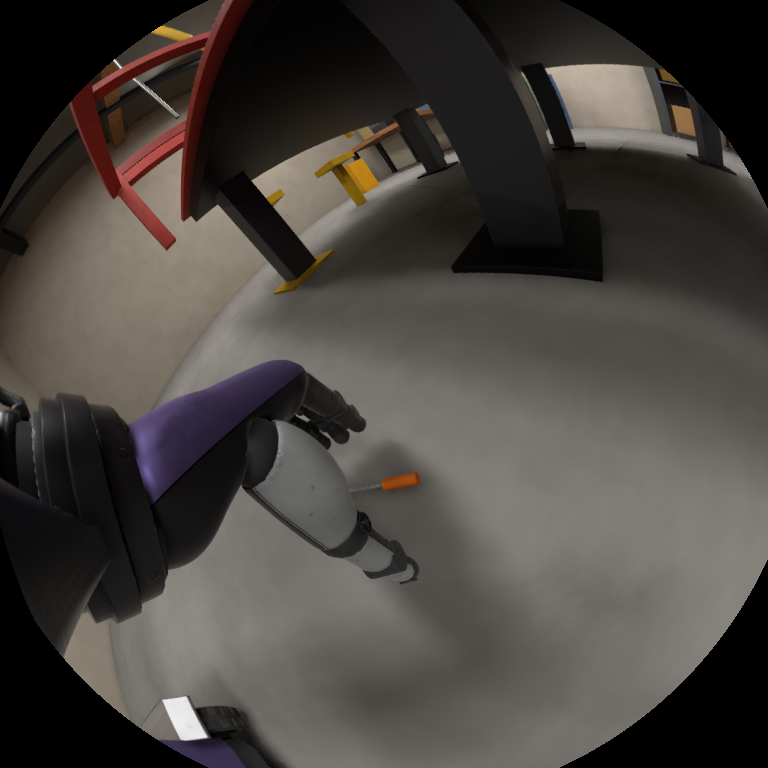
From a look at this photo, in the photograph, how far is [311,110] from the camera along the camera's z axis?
65.2 centimetres

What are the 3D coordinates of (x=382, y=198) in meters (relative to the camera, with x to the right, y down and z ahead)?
(-0.015, -1.829, 2.047)

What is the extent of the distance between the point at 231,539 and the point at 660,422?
79.4 centimetres

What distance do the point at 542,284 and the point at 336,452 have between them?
1.665 ft

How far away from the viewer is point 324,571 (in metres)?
0.30

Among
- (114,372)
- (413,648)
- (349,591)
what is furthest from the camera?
(114,372)

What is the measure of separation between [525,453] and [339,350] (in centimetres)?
48.7

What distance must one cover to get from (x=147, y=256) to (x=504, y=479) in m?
5.13

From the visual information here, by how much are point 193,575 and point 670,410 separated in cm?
104.2

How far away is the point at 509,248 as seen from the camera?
0.49 m

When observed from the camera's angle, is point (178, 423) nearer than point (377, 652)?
Yes

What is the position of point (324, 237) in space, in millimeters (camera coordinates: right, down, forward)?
(-550, -1354, 2040)

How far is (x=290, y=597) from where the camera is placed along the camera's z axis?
0.951 ft

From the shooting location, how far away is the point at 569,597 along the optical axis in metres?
0.14

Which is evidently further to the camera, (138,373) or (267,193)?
(267,193)

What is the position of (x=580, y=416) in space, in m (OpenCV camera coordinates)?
(0.248, 0.041, 0.253)

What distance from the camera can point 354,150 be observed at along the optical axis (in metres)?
3.51

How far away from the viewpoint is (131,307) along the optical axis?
2.56m

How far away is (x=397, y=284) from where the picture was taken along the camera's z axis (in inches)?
27.01

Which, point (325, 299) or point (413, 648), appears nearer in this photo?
point (413, 648)

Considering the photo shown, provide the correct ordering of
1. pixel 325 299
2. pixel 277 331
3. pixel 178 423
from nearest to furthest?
1. pixel 178 423
2. pixel 325 299
3. pixel 277 331

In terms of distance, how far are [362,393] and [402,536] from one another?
0.28 meters

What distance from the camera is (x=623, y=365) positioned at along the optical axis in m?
0.24
